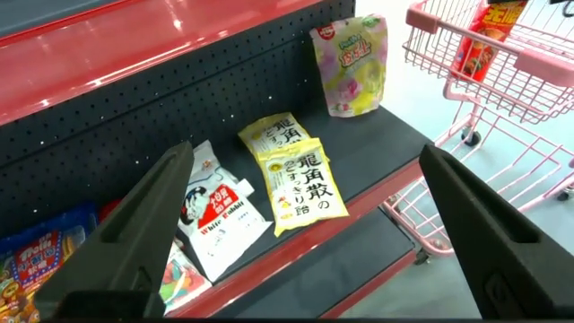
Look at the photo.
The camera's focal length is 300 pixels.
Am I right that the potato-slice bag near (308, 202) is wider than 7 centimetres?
yep
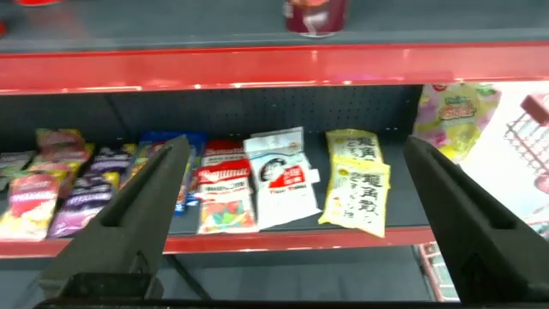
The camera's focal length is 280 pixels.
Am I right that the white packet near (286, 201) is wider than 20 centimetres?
nope
